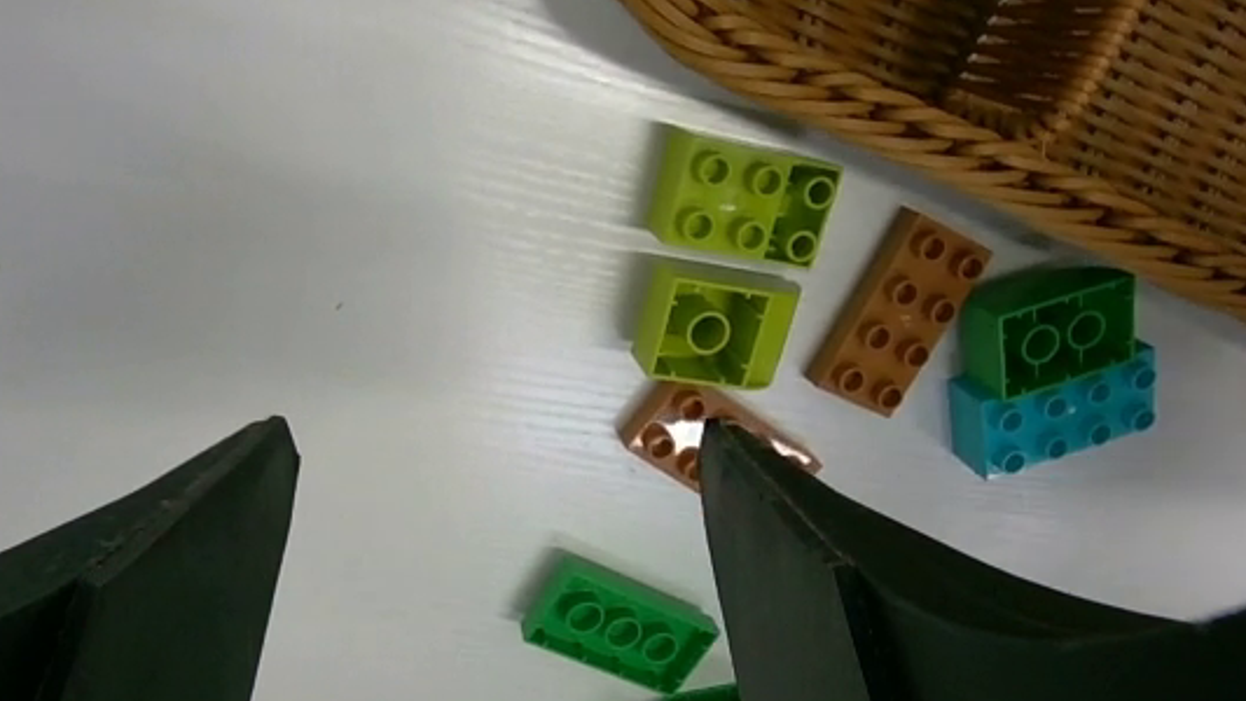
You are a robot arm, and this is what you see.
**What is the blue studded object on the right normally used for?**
It is a toy brick used for building things by snapping it together with other bricks.

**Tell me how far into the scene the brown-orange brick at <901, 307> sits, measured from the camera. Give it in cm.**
28.6 centimeters

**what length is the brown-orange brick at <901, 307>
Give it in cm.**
6.2 centimeters

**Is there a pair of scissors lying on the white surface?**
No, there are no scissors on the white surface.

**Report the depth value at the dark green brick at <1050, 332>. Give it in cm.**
29.2 centimeters

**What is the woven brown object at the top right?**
It is a wicker basket.

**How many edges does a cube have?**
A cube has twelve edges.

